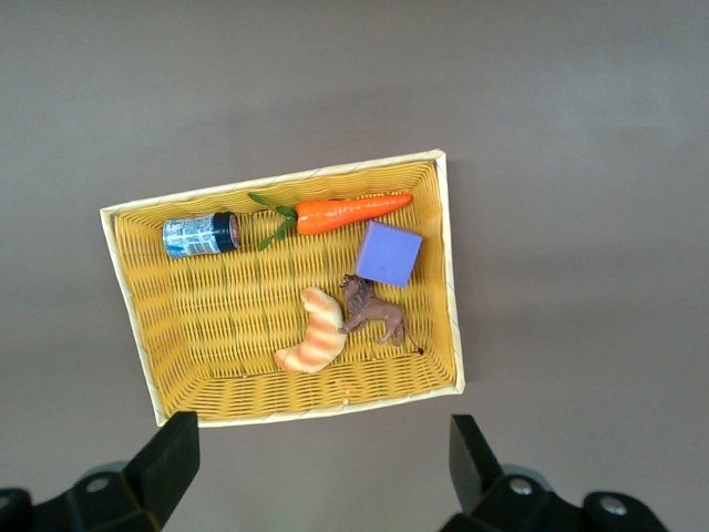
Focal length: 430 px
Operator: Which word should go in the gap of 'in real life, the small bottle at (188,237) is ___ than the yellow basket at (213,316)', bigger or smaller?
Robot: smaller
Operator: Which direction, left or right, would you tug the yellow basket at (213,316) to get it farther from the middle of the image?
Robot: left
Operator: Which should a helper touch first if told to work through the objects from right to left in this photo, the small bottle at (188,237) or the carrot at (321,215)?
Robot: the carrot
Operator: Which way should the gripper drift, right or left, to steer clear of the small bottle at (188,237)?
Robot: right
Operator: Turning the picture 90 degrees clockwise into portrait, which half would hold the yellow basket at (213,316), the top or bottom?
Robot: top
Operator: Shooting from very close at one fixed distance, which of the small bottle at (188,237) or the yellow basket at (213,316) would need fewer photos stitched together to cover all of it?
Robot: the small bottle
